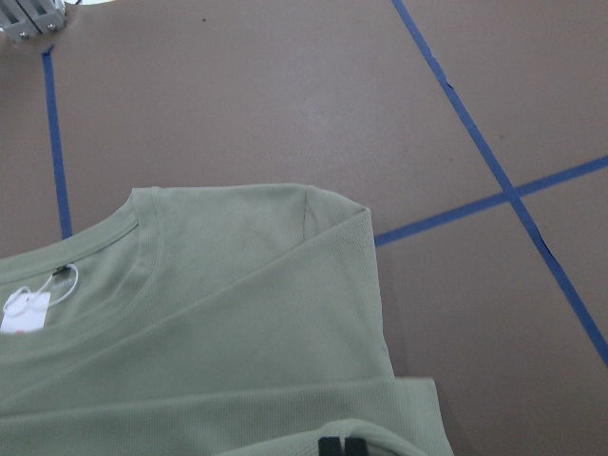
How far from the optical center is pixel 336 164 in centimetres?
41.8

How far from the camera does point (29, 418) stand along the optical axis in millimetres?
340

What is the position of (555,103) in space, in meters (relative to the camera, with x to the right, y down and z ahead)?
(0.244, -0.121, 0.428)

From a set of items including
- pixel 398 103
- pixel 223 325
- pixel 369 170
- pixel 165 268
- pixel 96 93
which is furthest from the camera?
pixel 96 93

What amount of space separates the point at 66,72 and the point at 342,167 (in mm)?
334

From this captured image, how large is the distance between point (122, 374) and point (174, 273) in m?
0.090

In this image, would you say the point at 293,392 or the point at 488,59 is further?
the point at 488,59

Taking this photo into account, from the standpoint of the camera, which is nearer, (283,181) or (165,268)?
(165,268)

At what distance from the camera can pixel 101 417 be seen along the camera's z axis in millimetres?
337

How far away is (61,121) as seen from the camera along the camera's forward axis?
1.527ft

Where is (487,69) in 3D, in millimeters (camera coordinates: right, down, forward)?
(187, -161, 451)

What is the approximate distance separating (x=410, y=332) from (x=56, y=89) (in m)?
0.450

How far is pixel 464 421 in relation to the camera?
32.2cm

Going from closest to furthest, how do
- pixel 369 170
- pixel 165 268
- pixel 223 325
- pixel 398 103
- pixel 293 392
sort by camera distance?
pixel 293 392
pixel 223 325
pixel 165 268
pixel 369 170
pixel 398 103

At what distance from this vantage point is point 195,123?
450 mm

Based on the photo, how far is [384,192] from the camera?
0.404 m

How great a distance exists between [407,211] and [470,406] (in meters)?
0.165

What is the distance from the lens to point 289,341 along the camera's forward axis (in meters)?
0.353

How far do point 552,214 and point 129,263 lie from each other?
1.227 ft

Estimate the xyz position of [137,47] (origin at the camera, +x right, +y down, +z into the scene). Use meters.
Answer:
(-0.192, -0.205, 0.501)

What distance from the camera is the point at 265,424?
0.329 m

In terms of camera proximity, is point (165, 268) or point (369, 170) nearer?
point (165, 268)

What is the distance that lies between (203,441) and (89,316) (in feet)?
0.468
